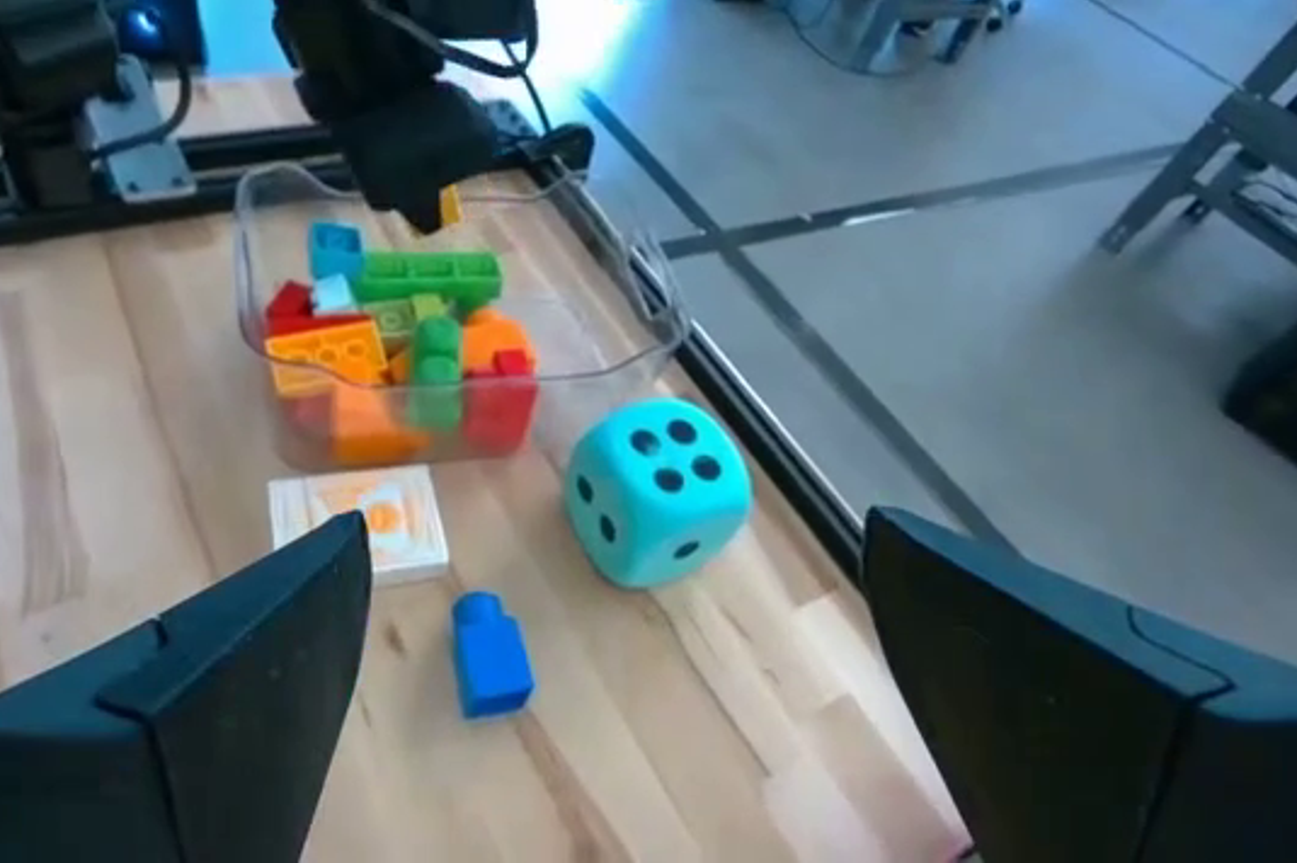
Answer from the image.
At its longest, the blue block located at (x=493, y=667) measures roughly six centimetres.
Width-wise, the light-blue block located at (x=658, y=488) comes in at eleven centimetres.
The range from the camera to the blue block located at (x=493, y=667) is thirty-nine centimetres.
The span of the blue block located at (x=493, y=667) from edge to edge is three centimetres.
